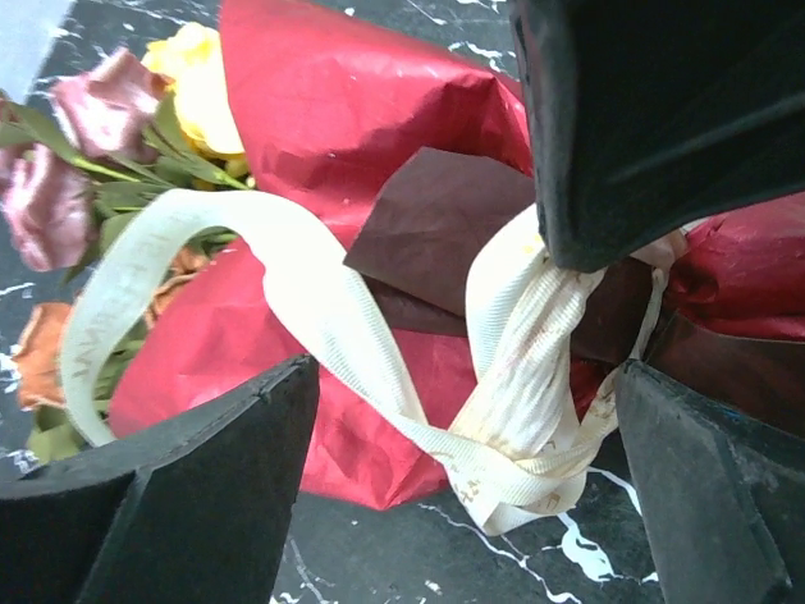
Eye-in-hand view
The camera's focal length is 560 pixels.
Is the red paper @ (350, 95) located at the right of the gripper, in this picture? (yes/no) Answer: No
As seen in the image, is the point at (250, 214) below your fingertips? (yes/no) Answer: No
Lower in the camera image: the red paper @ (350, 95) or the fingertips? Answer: The fingertips
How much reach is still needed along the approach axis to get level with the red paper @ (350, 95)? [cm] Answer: 8.7
